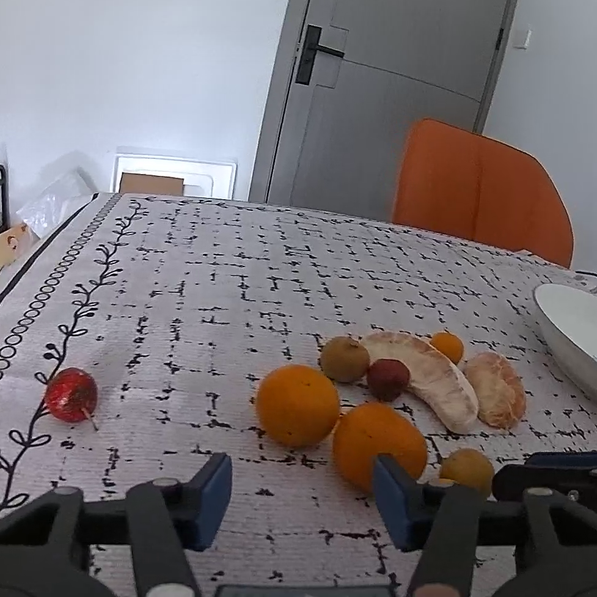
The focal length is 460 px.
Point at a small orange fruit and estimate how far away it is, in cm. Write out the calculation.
Position in the image: (297, 404)
Edges: (255, 405), (339, 405)
Size in the image = 339 - 255 = 84 px
True size ≈ 3.8 cm
Distance from the camera = focal length · true size / size in the image = 460 · 3.8 / 84 = 20.8 cm
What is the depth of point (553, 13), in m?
1.133
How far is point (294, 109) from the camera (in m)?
1.526
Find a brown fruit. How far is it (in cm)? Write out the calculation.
Position in the image: (388, 376)
Edges: (367, 380), (409, 380)
Size in the image = 409 - 367 = 42 px
True size ≈ 2.4 cm
Distance from the camera = focal length · true size / size in the image = 460 · 2.4 / 42 = 26.3 cm
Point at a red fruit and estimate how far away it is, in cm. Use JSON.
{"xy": [69, 395], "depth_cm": 18.3}
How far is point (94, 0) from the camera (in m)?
1.140
